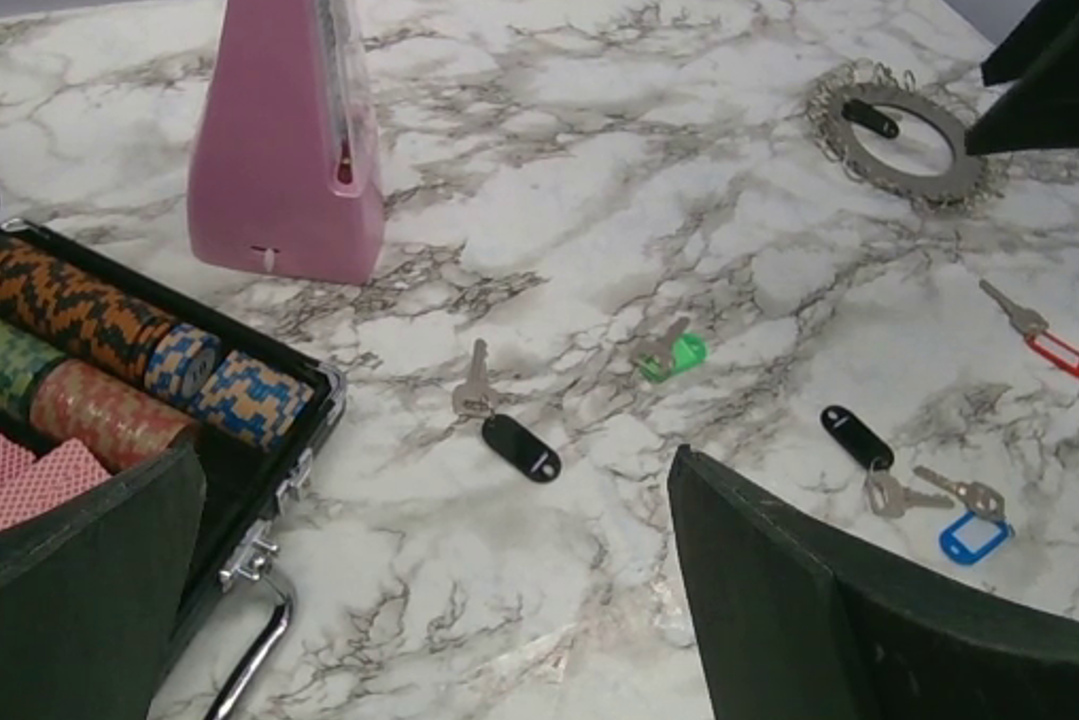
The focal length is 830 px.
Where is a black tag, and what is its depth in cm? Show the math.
Location: (508, 438)
Edge pixels: (485, 420), (557, 476)
Size in the image = sqrt((557 - 485)^2 + (476 - 420)^2) = 91 px
Actual size ≈ 4.9 cm
Distance from the camera = focal length * actual size / size in the image = 830 * 4.9 / 91 = 44.7 cm
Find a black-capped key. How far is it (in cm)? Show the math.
Location: (842, 423)
Edge pixels: (827, 408), (887, 468)
Size in the image = sqrt((887 - 827)^2 + (468 - 408)^2) = 85 px
Actual size ≈ 4.7 cm
Distance from the camera = focal length * actual size / size in the image = 830 * 4.7 / 85 = 45.9 cm
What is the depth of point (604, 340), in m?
0.50
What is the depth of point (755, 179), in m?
0.61
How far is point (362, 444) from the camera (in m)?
0.44
